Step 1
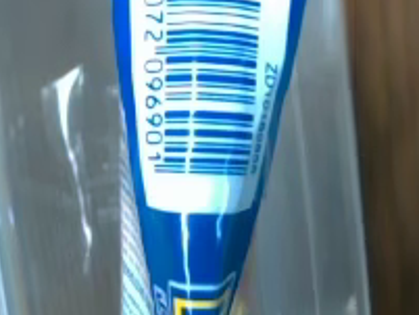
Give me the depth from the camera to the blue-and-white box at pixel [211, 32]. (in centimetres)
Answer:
7.9 cm.
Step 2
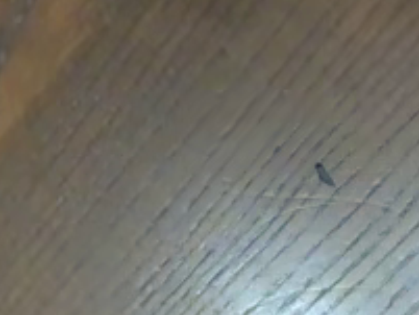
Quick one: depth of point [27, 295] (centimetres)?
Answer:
18.3 cm.
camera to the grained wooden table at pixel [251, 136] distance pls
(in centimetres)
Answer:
16.8 cm.
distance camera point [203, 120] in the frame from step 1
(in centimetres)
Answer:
7.9 cm.
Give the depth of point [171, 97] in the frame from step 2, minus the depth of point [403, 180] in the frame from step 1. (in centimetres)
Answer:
-18.6 cm.
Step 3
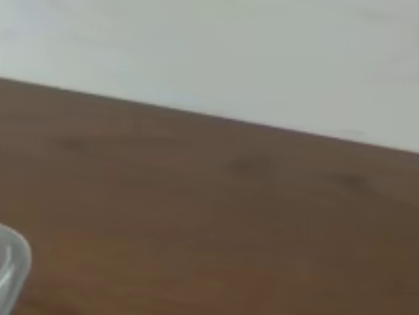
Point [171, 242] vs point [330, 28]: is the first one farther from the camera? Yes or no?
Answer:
No.
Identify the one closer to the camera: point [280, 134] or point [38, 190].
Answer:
Point [38, 190].
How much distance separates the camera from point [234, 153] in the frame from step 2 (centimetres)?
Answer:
16.9 cm.
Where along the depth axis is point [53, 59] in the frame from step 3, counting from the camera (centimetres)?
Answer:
60.4 cm.
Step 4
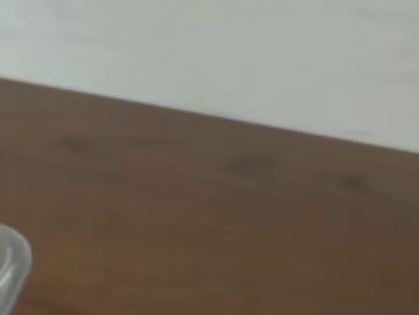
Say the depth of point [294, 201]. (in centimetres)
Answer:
50.7 cm.
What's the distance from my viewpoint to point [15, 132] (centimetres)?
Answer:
53.3 cm.
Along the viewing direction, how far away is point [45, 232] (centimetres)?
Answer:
42.2 cm.
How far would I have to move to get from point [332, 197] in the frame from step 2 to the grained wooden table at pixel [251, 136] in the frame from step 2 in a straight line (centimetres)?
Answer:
2.6 cm.
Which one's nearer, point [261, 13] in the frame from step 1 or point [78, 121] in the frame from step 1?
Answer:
Point [261, 13] in the frame from step 1.
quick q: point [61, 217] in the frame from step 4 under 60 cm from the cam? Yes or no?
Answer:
Yes.
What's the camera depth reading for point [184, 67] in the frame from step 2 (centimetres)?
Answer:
16.4 cm.
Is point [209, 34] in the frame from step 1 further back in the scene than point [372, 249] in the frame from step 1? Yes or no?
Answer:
No.
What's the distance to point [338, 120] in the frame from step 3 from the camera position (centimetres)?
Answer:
61.1 cm.
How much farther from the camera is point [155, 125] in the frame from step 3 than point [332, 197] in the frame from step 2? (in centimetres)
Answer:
41.4 cm.
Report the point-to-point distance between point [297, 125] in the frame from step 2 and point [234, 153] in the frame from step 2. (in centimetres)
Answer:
1.7 cm.
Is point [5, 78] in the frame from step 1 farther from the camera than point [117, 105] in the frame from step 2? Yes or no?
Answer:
Yes.
